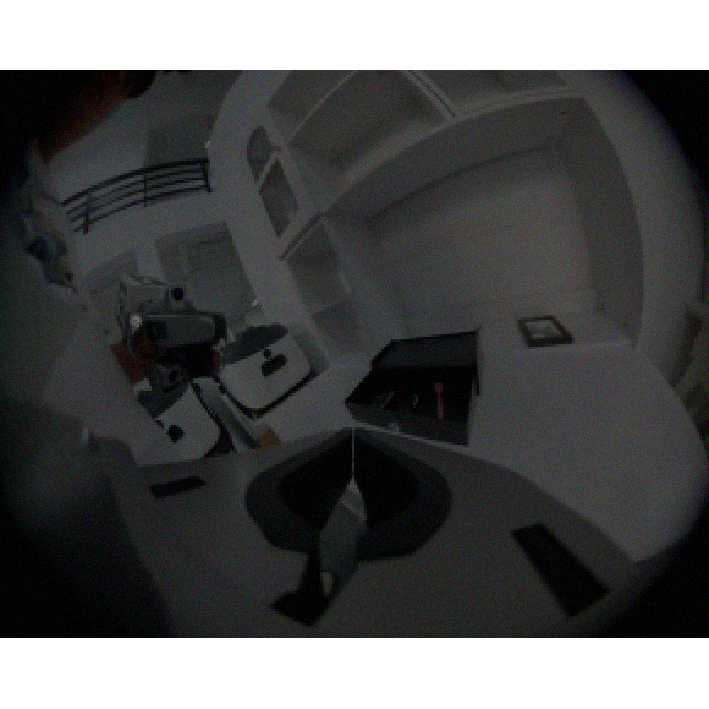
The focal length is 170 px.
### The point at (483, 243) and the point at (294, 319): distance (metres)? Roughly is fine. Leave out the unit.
1.22

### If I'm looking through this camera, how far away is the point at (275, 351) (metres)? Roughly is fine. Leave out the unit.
0.93

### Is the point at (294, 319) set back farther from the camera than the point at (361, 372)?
yes

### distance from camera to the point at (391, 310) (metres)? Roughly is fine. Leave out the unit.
0.61

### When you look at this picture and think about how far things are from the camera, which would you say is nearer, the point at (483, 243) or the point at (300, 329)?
point at (483, 243)

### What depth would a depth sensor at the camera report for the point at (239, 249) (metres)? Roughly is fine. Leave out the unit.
1.32

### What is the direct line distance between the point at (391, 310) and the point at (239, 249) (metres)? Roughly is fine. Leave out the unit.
1.69

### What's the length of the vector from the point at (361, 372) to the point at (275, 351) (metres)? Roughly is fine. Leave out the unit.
0.61

